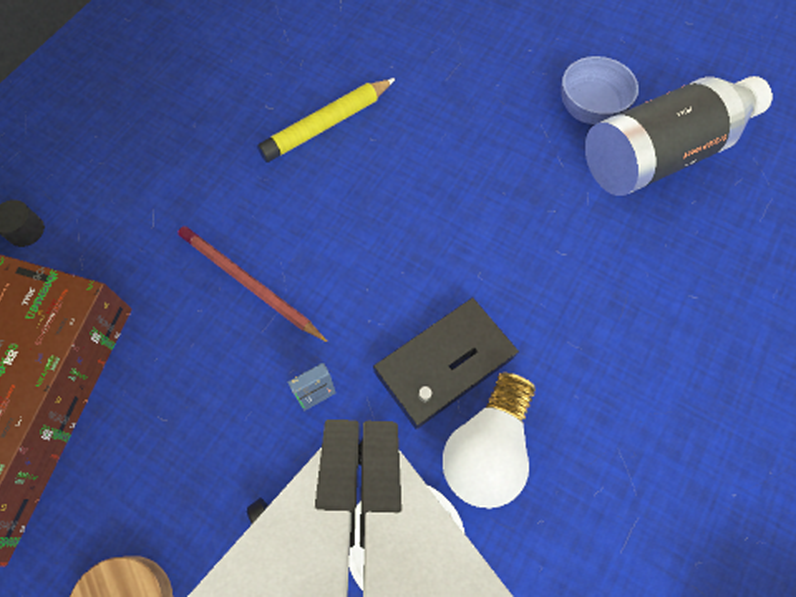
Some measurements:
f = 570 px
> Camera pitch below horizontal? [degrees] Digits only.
67
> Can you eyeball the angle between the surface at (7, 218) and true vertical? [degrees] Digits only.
90
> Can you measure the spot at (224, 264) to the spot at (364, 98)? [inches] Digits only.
7
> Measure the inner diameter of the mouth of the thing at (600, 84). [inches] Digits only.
2
